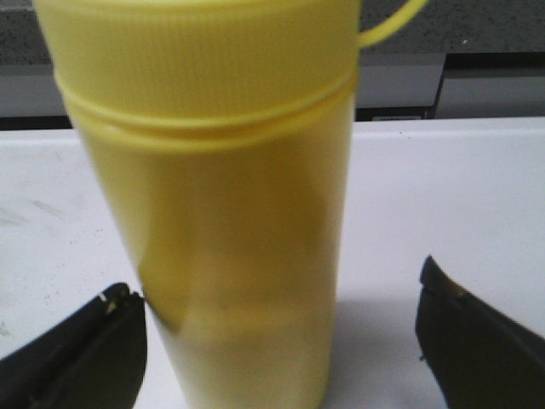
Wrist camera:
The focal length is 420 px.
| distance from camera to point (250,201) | 8.4 centimeters |
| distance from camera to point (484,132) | 32.1 centimeters |
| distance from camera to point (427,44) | 28.9 centimeters |
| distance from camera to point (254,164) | 7.9 centimeters |
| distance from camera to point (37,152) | 31.9 centimeters |
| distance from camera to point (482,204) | 26.4 centimeters |
